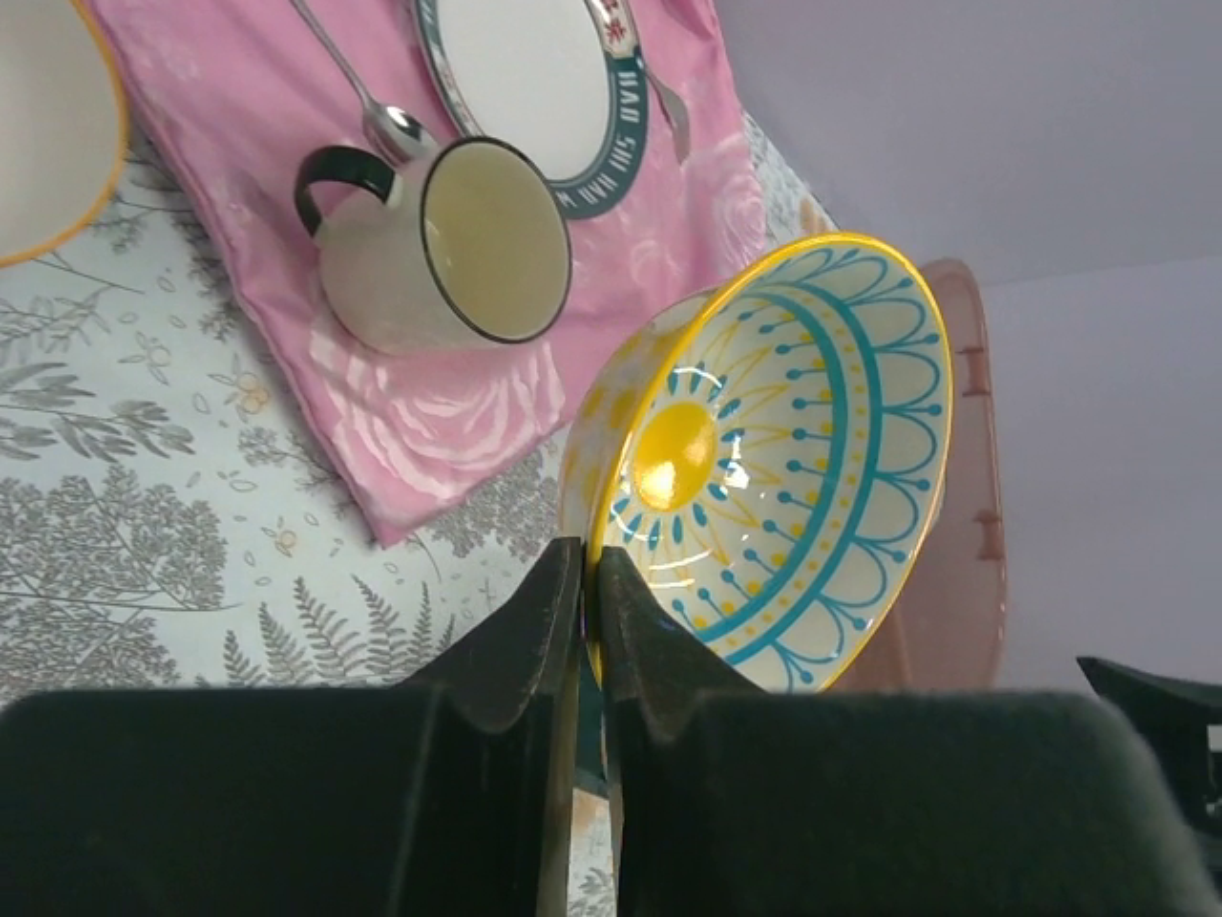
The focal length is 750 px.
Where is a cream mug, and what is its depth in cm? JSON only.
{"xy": [413, 272], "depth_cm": 30.1}
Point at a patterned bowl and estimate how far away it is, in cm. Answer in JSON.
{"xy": [757, 447], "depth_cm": 21.6}
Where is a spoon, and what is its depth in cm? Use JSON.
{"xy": [396, 134], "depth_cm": 37.3}
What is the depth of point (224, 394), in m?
0.317
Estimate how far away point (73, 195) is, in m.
0.232
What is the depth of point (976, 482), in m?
0.761
